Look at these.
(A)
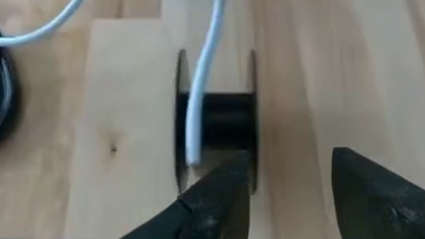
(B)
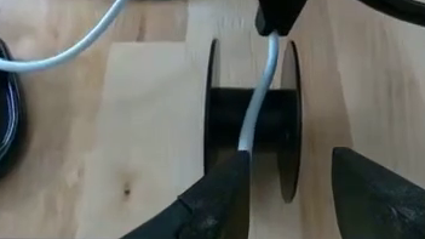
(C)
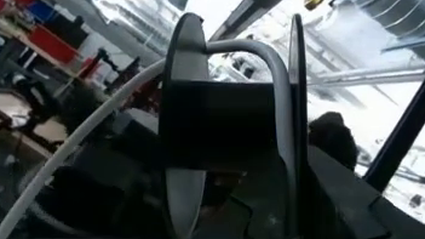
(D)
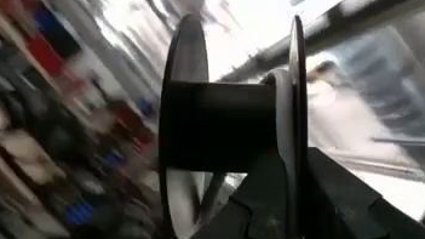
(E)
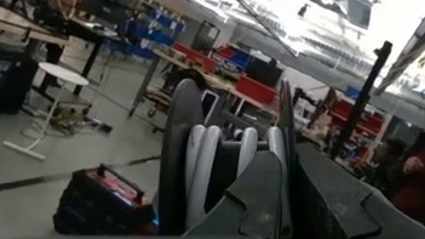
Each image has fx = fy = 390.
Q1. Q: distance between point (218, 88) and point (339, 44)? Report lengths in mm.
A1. Around 1758 millimetres

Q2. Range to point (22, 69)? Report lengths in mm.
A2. Around 3887 millimetres

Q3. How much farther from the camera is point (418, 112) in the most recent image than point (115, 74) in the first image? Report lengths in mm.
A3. 4708 millimetres

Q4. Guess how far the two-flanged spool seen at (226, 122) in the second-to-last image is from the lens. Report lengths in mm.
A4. Around 113 millimetres

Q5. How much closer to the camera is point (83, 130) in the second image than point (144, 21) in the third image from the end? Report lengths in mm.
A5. 5072 millimetres

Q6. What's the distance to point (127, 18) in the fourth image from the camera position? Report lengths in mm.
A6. Around 5266 millimetres

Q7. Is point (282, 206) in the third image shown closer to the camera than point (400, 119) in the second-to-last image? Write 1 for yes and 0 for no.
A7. 1

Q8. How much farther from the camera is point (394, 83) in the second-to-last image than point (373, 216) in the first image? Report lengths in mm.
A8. 2498 millimetres

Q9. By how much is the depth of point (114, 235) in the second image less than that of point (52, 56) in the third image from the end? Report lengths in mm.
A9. 4337 millimetres

